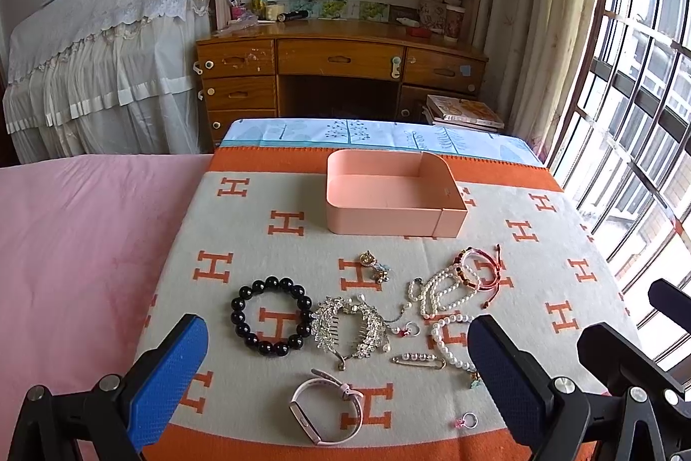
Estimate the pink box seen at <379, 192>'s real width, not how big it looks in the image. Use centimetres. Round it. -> Roughly 19cm.
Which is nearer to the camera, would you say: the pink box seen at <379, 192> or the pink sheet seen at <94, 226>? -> The pink box.
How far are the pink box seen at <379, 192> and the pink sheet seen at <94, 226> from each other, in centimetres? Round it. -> Roughly 62cm.
